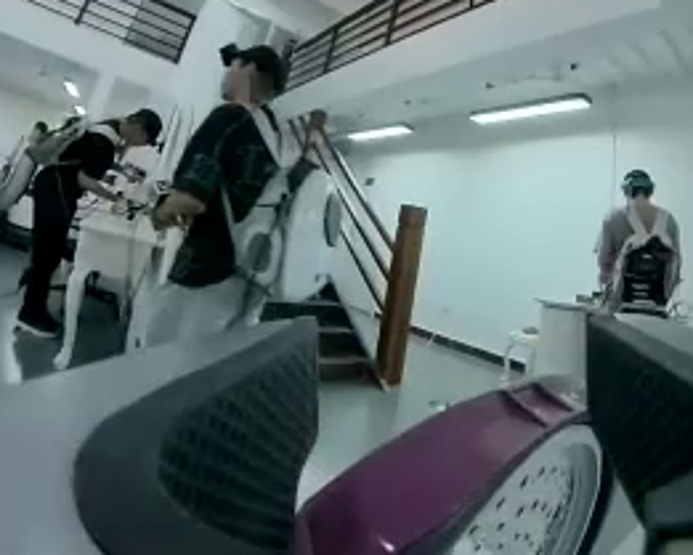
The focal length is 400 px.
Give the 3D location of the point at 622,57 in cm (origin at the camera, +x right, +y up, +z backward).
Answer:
(199.4, 150.8, -213.1)

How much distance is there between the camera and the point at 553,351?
8.855ft

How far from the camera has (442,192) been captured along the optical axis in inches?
170.67

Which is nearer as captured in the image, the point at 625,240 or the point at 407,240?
the point at 625,240

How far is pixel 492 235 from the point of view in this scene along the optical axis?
3741 millimetres

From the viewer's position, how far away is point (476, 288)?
388.9 cm

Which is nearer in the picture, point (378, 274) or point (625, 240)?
point (625, 240)

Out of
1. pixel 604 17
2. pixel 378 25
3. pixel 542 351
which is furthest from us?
pixel 378 25

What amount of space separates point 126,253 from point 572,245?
10.307ft

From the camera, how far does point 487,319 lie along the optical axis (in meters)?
3.762

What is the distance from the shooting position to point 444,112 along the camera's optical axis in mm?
4189

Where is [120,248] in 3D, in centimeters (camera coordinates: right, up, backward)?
(-121.5, 9.5, -217.5)

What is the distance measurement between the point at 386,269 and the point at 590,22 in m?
2.259

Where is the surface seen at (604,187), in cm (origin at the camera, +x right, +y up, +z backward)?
(206.3, 62.2, -275.8)

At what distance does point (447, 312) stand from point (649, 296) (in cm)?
247.7

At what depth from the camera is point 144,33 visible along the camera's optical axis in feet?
16.083

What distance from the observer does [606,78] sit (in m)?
2.505

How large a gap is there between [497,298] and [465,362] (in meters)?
0.651

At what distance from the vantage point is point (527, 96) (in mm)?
3232

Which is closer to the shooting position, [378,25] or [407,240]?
[407,240]

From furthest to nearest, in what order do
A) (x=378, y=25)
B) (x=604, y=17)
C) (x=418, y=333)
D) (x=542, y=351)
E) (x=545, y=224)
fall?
(x=418, y=333) > (x=378, y=25) > (x=545, y=224) > (x=542, y=351) > (x=604, y=17)

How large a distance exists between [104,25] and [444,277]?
19.161 ft

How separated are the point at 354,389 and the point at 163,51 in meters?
5.462
